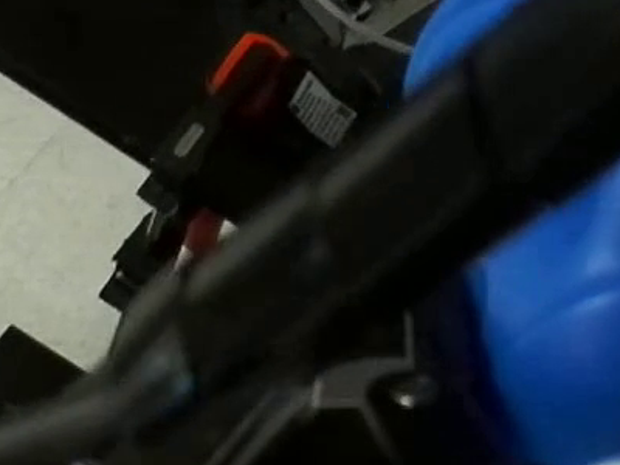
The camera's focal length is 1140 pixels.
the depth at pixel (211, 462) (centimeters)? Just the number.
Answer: 11.1
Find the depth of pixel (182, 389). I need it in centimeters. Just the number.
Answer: 12.4
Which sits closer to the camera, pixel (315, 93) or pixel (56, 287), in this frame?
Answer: pixel (315, 93)
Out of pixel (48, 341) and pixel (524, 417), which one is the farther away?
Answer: pixel (48, 341)
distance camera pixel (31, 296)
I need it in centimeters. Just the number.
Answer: 131.3
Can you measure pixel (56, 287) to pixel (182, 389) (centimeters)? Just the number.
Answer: 123.0
